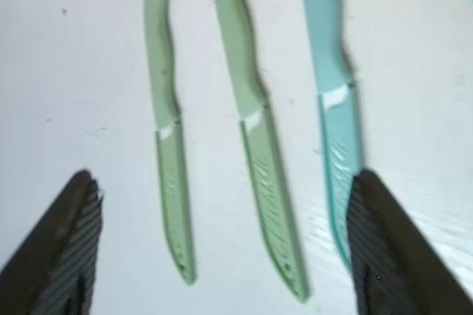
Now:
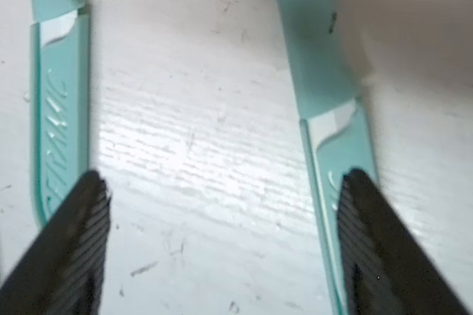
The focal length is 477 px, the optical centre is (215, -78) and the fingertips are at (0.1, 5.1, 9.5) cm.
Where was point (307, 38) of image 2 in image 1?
out of view
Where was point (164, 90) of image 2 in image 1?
[420, 145]
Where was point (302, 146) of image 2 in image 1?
out of view
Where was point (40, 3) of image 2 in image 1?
[321, 80]
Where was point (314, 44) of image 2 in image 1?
out of view
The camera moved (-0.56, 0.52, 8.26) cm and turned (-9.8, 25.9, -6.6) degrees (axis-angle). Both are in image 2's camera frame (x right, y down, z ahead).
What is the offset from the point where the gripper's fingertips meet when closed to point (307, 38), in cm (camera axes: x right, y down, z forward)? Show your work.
In image 1: out of view, so can't triangulate
Depth ≈ 13.5 cm
Right of the camera ≈ 2.6 cm
Down from the camera ≈ 3.1 cm
From the fingertips = (right, down, depth) − fingertips = (2.6, 3.1, 13.5) − (0.1, 5.1, 9.5) = (2.5, -2.0, 4.0) cm
Is that point where the fingertips would close? no
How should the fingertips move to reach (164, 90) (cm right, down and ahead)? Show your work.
In image 1: (420, 145)
Lens distortion: small, but non-square pixels can throw off triangulation
Depth ≈ 15.6 cm
Right of the camera ≈ -1.7 cm
Down from the camera ≈ 5.1 cm
From the fingertips = (right, down, depth) − fingertips = (-1.7, 5.1, 15.6) − (0.1, 5.1, 9.5) = (-1.8, 0.0, 6.1) cm
Is that point where the fingertips would close? no
